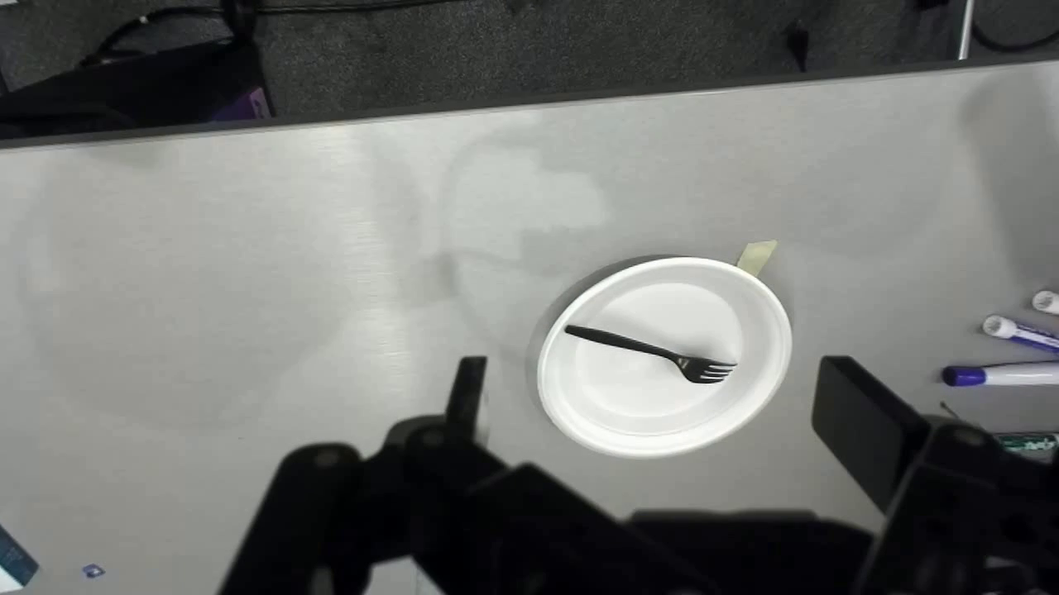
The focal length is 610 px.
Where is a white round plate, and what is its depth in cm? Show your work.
Position in the image: (646, 443)
Opposite edges: (539, 357), (790, 357)
Size in the image = 790 - 539 = 251 px
Physical size: about 22.2 cm
Distance = focal length * physical size / size in the image = 610 * 22.2 / 251 = 54.0 cm
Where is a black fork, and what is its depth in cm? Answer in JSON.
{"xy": [630, 344], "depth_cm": 52.8}
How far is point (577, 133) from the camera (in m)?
0.453
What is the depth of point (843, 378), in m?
0.144
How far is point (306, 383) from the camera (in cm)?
55.9
